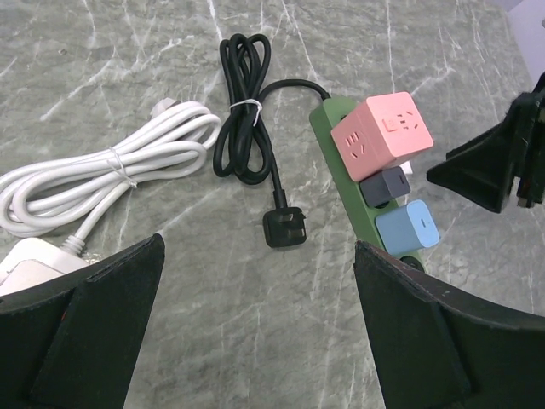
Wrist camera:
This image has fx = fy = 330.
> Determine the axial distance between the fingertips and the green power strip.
Roughly 23 centimetres ahead of the tips.
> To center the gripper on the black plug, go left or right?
The answer is right.
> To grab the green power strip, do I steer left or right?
Right, no doubt.
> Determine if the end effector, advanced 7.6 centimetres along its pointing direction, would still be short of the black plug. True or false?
true
